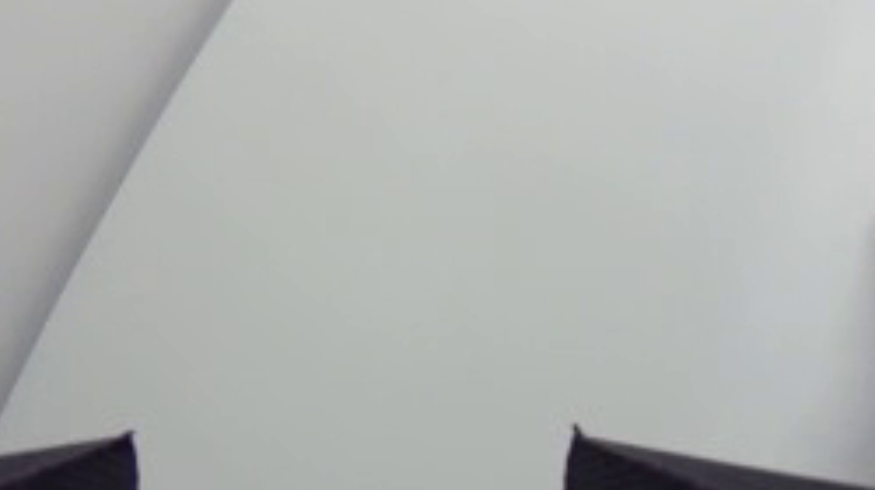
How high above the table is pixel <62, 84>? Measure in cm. 6.9 cm
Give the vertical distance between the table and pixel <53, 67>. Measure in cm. 8.1 cm
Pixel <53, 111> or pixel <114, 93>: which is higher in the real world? Pixel <53, 111>
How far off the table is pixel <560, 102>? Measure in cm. 0.0 cm
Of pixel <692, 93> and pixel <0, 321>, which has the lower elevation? Pixel <692, 93>
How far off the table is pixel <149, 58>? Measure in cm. 2.3 cm
